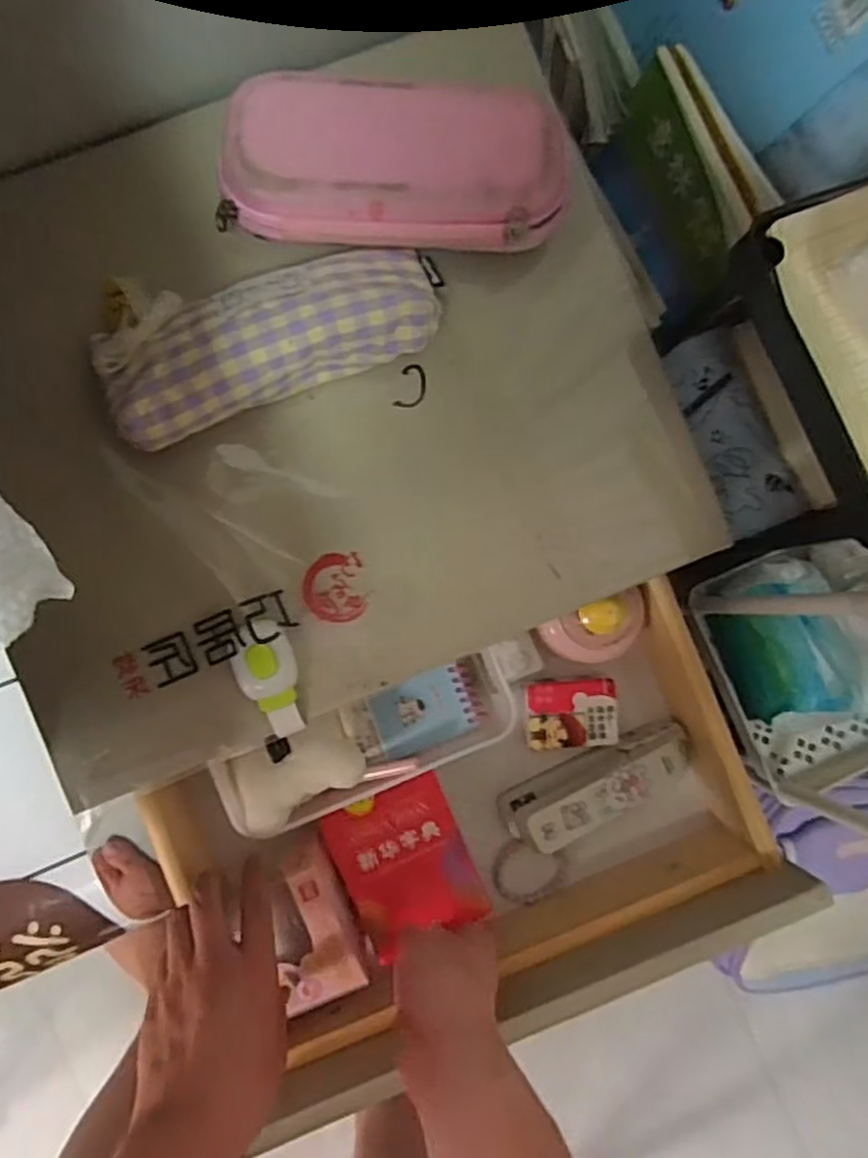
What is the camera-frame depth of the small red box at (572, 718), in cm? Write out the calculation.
Edge pixels: (525, 712), (619, 712)
True span parallel to the image plane: about 7.6 cm
Apparent span = 619 - 525 = 94 px
Focal length: about 720 px
Depth = focal length * true span / apparent span = 720 * 7.6 / 94 = 58.2 cm
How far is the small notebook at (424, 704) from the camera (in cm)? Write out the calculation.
Edge pixels: (372, 730), (477, 691)
True span parallel to the image plane: about 8.6 cm
Apparent span = sqrt((477 - 372)^2 + (730 - 691)^2) = 112 px
Depth = focal length * true span / apparent span = 720 * 8.6 / 112 = 55.3 cm
